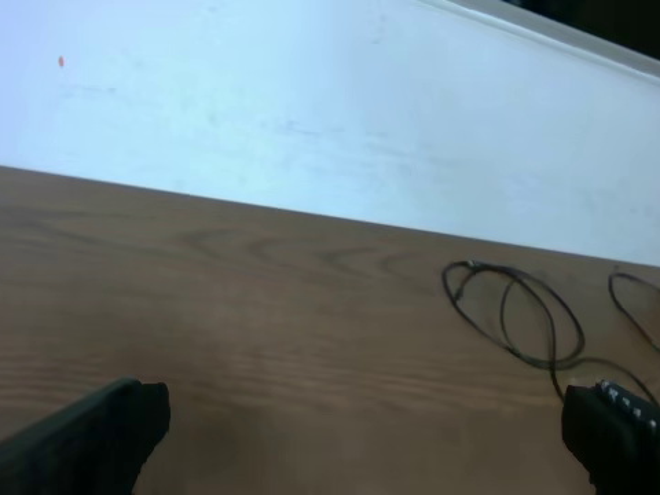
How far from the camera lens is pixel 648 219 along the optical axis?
85.9 centimetres

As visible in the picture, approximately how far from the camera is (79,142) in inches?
24.63

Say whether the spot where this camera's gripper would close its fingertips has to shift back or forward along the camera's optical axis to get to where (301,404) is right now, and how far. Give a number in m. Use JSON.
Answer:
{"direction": "forward", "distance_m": 0.402}

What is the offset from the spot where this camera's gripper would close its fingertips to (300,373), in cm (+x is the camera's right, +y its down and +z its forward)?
(-4.1, 11.3, 43.0)

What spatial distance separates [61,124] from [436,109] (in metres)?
0.51

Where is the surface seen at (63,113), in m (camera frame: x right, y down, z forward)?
(-0.338, -0.171, 0.596)

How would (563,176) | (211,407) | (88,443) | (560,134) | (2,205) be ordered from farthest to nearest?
(563,176) → (560,134) → (2,205) → (211,407) → (88,443)

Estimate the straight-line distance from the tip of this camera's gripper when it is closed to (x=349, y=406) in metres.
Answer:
0.44

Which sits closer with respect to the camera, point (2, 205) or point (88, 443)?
point (88, 443)

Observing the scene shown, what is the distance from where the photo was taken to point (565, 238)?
87.1cm

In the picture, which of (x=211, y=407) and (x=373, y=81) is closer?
(x=211, y=407)

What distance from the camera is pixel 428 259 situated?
2.453 feet

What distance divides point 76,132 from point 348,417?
0.51 metres

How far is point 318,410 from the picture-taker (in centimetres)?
49.6

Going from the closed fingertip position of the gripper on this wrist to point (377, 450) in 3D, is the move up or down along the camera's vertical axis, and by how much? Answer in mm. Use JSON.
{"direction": "down", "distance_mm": 185}

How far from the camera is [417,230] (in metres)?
0.80

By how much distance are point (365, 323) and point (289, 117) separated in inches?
12.01

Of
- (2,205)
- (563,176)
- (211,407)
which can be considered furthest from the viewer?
(563,176)

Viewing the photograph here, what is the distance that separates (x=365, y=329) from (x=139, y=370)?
0.892ft

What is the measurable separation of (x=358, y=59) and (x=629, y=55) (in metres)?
0.43

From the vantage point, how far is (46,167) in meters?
0.65

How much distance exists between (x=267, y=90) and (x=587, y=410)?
58.8 cm

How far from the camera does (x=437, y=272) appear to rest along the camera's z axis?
0.73 metres

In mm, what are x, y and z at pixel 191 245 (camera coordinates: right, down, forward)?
(-187, -3, 628)

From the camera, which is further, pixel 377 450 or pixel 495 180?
pixel 495 180

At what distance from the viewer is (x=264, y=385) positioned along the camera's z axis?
0.50 meters

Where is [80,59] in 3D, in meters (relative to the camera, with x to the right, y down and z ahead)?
(-0.295, -0.223, 0.554)
